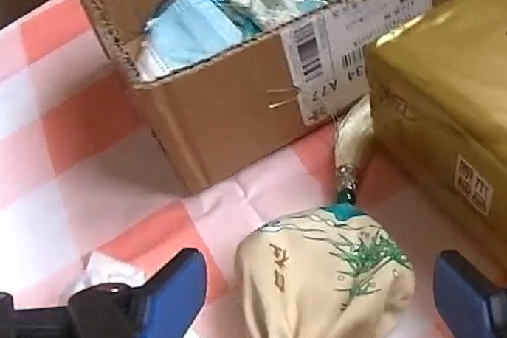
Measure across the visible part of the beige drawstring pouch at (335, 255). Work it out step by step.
True span ≈ 5.9 cm
Edges: (236, 256), (403, 255)
Span in the image = √((403 - 236)² + (256 - 255)²) = 167 px
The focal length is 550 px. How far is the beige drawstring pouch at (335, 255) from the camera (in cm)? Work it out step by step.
Distance from the camera = focal length × true span / span in the image = 550 × 5.9 / 167 = 19.4 cm
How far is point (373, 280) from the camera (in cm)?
17.7
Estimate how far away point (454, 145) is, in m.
0.185
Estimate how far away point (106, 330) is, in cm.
8.0
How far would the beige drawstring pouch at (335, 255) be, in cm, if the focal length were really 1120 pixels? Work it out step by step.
Distance from the camera = focal length × true span / span in the image = 1120 × 5.9 / 167 = 39.6 cm
